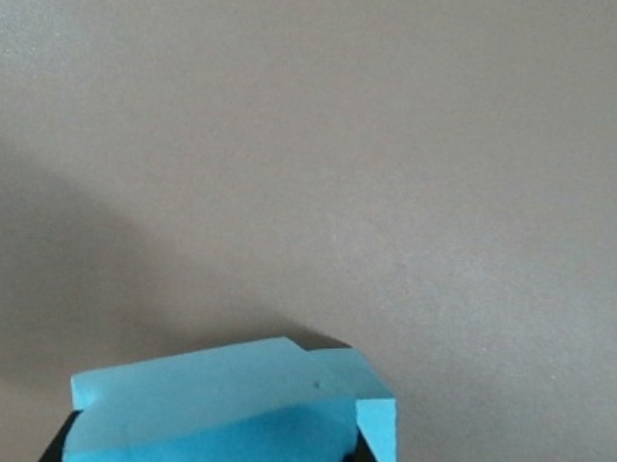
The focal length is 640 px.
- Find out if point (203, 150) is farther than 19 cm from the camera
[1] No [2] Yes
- [2]
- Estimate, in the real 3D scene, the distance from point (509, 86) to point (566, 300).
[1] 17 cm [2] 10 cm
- [2]
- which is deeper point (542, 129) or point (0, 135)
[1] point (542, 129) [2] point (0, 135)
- [1]
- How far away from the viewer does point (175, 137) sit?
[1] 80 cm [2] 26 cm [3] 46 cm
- [2]
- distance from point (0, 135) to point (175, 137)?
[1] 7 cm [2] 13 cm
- [1]
